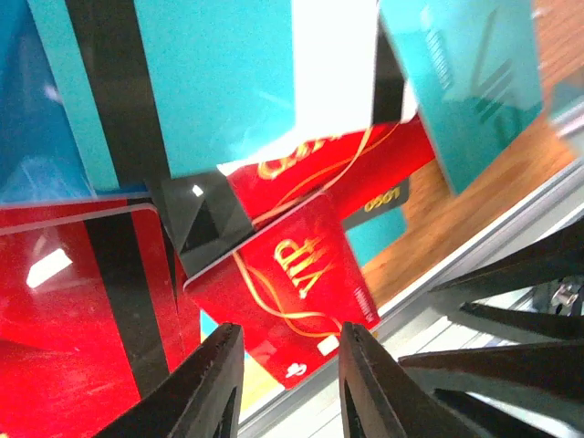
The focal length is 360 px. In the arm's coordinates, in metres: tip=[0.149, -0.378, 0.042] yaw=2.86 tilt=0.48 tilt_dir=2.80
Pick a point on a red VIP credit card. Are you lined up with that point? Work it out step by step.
Red VIP credit card: pixel (290, 285)
Spot straight below the gripper: (252, 282)
Offset right in the image ≈ 0.015 m
Offset up in the image ≈ -0.007 m
Image right, in the arm's axes = (cos(yaw), sin(yaw)) = (cos(2.86), sin(2.86)) = (-0.961, 0.278)
Image up, in the arm's axes = (-sin(yaw), cos(yaw)) = (-0.278, -0.961)
Move = offset right * image right + offset up * image up = 0.015 * (-0.961, 0.278) + (-0.007) * (-0.278, -0.961) = (-0.012, 0.011) m
Target = tip + move = (0.149, -0.378) + (-0.012, 0.011) = (0.137, -0.367) m
Distance to move = sqrt((-0.012)^2 + 0.011^2) = 0.016 m
Lined up (within 0.02 m)? 0.016 < 0.02, so yes
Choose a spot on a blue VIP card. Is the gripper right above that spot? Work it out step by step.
Blue VIP card: pixel (467, 52)
Spot straight below the gripper: (252, 282)
Offset right in the image ≈ 0.079 m
Offset up in the image ≈ 0.068 m
Image right, in the arm's axes = (cos(yaw), sin(yaw)) = (cos(2.86), sin(2.86)) = (-0.961, 0.278)
Image up, in the arm's axes = (-sin(yaw), cos(yaw)) = (-0.278, -0.961)
Move = offset right * image right + offset up * image up = 0.079 * (-0.961, 0.278) + 0.068 * (-0.278, -0.961) = (-0.095, -0.043) m
Target = tip + move = (0.149, -0.378) + (-0.095, -0.043) = (0.054, -0.421) m
Distance to move = sqrt((-0.095)^2 + (-0.043)^2) = 0.104 m
Lined up (within 0.02 m)? 0.104 >= 0.02, so no
